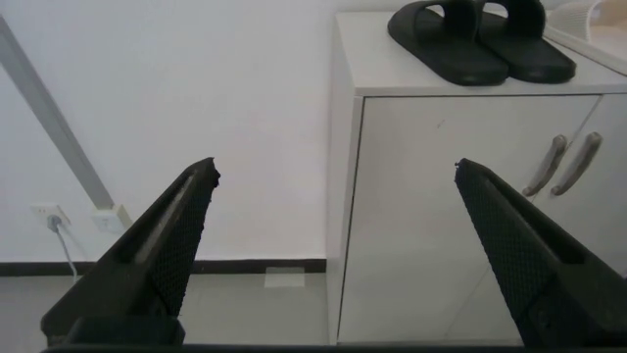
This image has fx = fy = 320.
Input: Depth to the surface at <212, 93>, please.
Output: 57.3 centimetres
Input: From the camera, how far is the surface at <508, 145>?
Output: 34.0 centimetres
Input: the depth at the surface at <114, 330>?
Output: 6.2 centimetres
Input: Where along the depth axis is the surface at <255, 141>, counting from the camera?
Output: 63.9 centimetres
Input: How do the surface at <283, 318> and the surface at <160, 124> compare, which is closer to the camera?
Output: The surface at <160, 124>
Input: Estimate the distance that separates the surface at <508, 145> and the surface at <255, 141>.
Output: 44.3 centimetres
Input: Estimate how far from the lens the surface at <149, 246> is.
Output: 8.6 centimetres
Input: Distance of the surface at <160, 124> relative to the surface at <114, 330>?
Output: 61.9 centimetres
